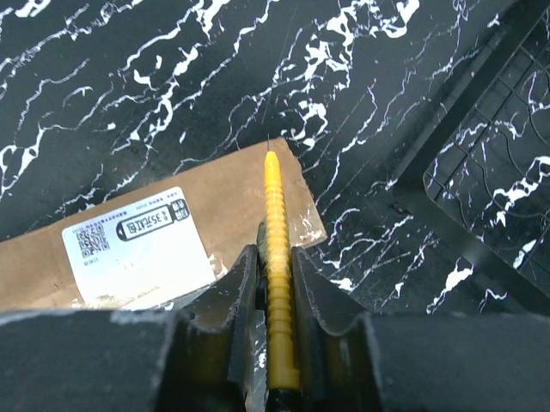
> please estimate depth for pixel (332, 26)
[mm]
303 millimetres.
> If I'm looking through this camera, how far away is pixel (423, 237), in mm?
295 millimetres.
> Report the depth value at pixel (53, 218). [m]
0.271 metres.
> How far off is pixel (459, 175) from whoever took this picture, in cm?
30.2 centimetres.
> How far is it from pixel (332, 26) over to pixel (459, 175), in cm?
17.8 centimetres.
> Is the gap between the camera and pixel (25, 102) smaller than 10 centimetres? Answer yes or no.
No.
